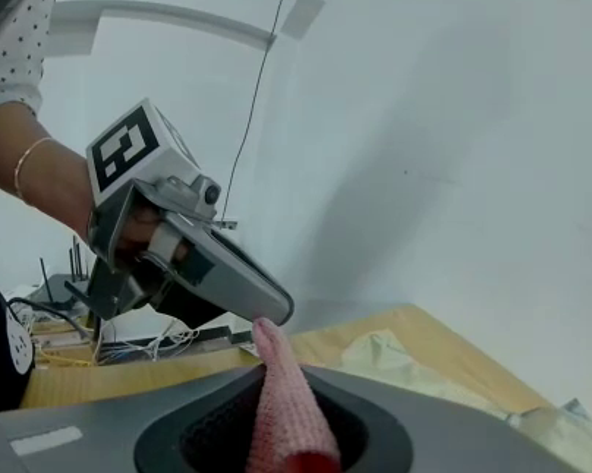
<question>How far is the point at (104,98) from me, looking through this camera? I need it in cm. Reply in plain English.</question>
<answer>It's about 55.4 centimetres away.</answer>
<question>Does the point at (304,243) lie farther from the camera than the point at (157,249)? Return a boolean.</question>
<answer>true</answer>
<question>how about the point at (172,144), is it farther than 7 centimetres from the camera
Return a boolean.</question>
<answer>true</answer>
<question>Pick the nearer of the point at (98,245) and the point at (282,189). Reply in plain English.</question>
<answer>The point at (98,245) is the nearer one.</answer>
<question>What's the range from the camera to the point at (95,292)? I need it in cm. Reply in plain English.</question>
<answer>About 13.3 centimetres.</answer>
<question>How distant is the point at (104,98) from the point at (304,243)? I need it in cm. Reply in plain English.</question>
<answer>My estimate is 87.7 centimetres.</answer>
